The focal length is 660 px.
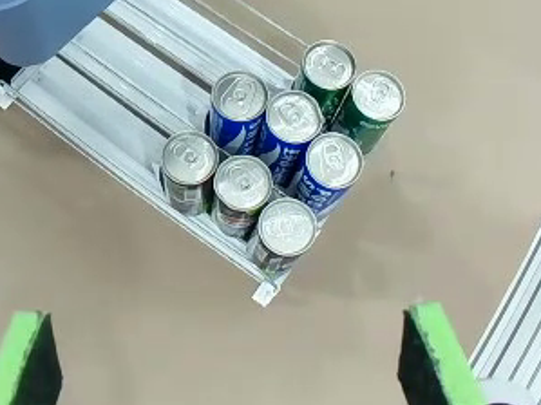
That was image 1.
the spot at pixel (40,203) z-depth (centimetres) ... 66.8
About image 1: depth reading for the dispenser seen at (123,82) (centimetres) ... 71.0
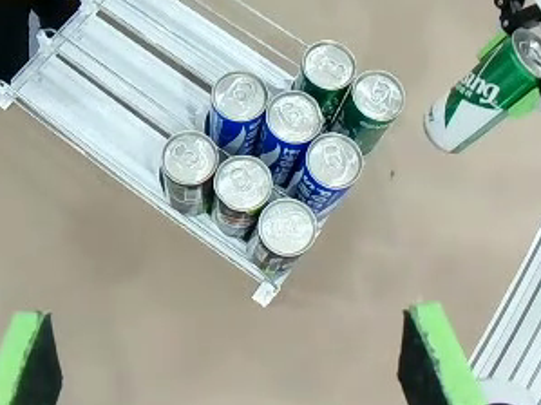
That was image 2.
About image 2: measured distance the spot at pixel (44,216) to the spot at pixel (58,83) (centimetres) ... 15.2
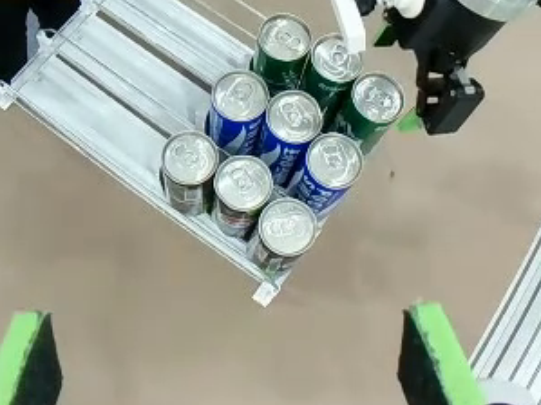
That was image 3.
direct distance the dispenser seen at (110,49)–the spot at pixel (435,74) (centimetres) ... 38.7
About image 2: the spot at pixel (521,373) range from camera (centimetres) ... 82.4
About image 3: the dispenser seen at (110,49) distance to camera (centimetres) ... 71.8
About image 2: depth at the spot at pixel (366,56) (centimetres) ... 76.0
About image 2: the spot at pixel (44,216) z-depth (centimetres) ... 66.5
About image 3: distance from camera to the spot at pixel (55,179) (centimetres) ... 67.6
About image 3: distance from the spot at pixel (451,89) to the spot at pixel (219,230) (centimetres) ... 28.6
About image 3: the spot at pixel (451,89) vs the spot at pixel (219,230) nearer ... spot at pixel (451,89)
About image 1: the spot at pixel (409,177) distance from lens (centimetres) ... 72.9
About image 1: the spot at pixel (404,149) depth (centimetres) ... 73.7
